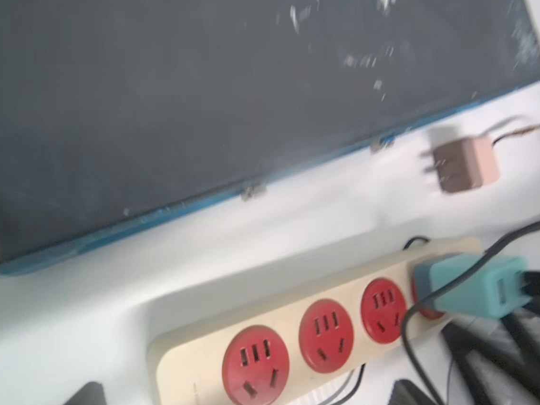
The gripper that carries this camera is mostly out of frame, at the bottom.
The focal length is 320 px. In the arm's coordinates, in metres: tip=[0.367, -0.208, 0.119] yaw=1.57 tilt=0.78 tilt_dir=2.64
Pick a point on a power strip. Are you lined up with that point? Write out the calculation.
Power strip: pixel (181, 374)
Going straight down, the gripper lands at: (190, 352)
Error right in the image: about -0.004 m
Error up in the image: about -0.009 m
Image right, in the arm's axes = (cos(yaw), sin(yaw)) = (cos(1.57), sin(1.57)) = (0.001, 1.000)
Image up, in the arm's axes = (-sin(yaw), cos(yaw)) = (-1.000, 0.001)
Move = error right * image right + error up * image up = -0.004 * (0.001, 1.000) + (-0.009) * (-1.000, 0.001) = (0.009, -0.004) m
Target = tip + move = (0.367, -0.208) + (0.009, -0.004) = (0.376, -0.212) m
Distance to move = sqrt(0.009^2 + (-0.004)^2) = 0.010 m
Lined up (within 0.02 m)? 0.010 < 0.02, so yes
